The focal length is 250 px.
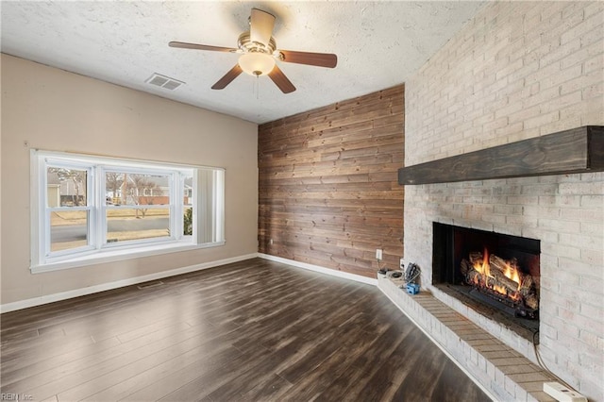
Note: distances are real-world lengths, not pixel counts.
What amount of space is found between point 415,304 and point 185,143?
4.18 metres

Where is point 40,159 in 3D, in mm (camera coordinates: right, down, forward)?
(-3214, -515, 3043)

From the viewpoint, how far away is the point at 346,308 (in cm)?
299

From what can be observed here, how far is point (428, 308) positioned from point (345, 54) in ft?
9.27

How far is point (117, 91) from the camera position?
139 inches

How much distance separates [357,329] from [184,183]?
157 inches

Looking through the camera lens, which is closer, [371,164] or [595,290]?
[595,290]

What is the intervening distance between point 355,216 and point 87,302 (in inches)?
149

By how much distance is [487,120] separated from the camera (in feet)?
6.66

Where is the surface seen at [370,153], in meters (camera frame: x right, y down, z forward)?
(1.06, -0.74, 3.86)

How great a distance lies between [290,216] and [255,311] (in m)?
2.32

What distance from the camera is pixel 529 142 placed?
135cm

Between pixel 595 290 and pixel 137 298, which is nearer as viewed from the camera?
pixel 595 290

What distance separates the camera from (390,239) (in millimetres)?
3645

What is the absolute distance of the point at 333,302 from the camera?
3150mm

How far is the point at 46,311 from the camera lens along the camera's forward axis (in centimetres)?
279

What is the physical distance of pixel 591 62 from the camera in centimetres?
135

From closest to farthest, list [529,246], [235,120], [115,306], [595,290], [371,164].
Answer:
[595,290], [529,246], [115,306], [371,164], [235,120]

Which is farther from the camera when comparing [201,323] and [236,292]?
[236,292]

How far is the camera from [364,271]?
12.8ft

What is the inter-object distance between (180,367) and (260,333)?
2.39ft

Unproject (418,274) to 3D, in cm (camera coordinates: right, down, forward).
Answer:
(143, 90, 304)

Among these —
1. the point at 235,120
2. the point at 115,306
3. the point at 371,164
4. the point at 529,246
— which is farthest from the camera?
the point at 235,120
